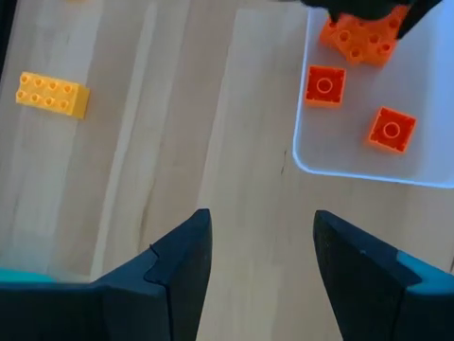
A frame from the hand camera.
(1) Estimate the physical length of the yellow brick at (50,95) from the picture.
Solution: 6.8 cm
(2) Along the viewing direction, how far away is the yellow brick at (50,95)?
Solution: 30.2 cm
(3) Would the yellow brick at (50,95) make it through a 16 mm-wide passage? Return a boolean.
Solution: false
